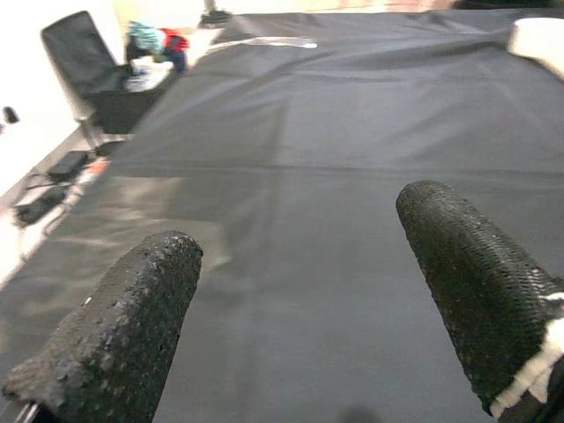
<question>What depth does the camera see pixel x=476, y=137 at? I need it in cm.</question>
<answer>Roughly 36.8 cm</answer>
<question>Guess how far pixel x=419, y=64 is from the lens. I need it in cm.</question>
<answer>Roughly 50.0 cm</answer>
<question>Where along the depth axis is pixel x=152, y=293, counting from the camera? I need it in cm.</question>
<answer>Roughly 7.2 cm</answer>
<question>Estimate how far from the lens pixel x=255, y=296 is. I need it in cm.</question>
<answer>Roughly 23.3 cm</answer>
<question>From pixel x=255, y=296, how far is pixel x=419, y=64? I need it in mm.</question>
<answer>Roughly 422 mm</answer>
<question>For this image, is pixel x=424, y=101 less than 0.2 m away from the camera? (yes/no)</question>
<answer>No</answer>
